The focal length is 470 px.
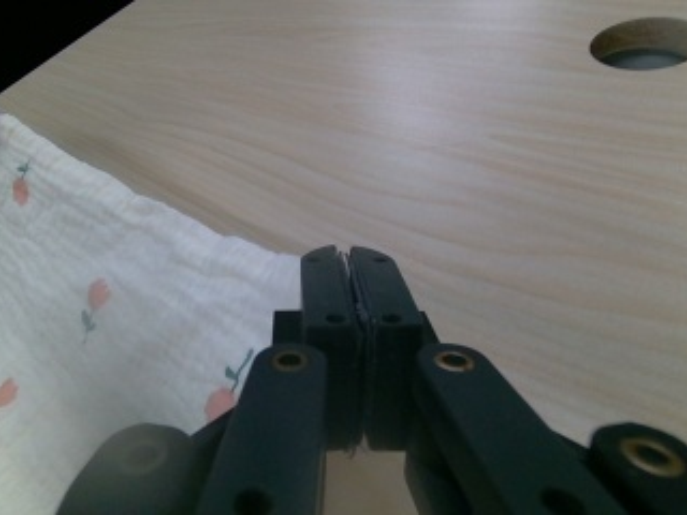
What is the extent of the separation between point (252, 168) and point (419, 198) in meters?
0.104

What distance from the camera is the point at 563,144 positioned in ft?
0.721

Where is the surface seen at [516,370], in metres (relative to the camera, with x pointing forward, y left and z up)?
(0.160, -0.057, -0.037)

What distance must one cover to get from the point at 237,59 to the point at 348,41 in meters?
0.095

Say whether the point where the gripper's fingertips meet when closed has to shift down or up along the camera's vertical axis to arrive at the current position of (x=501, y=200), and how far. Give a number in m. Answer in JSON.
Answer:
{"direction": "up", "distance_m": 0.033}

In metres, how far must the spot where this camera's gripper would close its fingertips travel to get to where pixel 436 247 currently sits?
0.097

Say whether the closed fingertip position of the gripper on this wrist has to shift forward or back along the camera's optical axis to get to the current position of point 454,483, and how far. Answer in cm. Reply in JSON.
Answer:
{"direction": "back", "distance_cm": 4.8}

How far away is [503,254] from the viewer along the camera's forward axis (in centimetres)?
19.0

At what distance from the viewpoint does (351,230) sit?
0.218 metres

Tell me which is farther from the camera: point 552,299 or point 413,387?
point 552,299

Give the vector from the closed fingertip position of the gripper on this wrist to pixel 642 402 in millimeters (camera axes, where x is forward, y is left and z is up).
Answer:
(33, -90, -34)

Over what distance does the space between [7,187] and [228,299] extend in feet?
0.541

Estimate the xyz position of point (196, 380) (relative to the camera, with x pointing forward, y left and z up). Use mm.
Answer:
(175, 57, -48)

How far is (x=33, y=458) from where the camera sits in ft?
0.577

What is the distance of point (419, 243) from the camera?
0.668 ft

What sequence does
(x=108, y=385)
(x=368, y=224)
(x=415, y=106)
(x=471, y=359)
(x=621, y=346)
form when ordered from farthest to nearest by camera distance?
(x=415, y=106) → (x=368, y=224) → (x=108, y=385) → (x=621, y=346) → (x=471, y=359)

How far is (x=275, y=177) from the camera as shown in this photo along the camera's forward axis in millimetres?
257

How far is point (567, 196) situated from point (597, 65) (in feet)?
0.312

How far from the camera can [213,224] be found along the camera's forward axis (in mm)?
245

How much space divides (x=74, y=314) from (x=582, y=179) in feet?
0.772

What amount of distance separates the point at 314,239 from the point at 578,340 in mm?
114

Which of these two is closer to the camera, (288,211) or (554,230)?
(554,230)

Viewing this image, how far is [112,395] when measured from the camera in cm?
18.3

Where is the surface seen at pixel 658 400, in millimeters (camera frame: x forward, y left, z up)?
(145, -92, -42)

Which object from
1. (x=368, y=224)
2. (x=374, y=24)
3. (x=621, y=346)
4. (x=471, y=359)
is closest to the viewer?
(x=471, y=359)

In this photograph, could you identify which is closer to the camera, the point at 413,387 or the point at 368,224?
the point at 413,387

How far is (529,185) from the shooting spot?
20.9 cm
